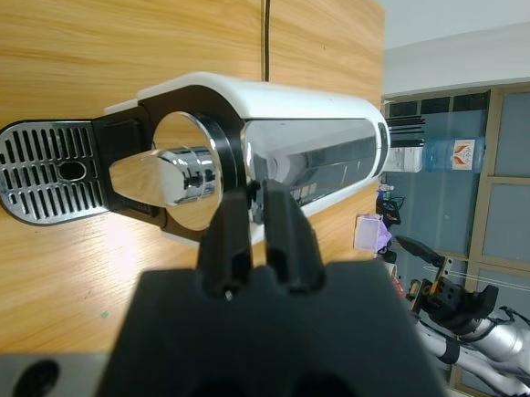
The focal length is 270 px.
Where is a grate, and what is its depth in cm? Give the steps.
Location: (44, 164)
Opposite edges: (36, 121), (55, 222)
Span in pixels = √((55 − 36)² + (222 − 121)²) = 103 px
Real span ≈ 8.2 cm
Distance from the camera = focal length × real span / span in pixels = 270 × 8.2 / 103 = 21.5 cm
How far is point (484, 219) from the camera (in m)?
2.78
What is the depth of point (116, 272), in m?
0.30
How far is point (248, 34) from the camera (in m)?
0.40
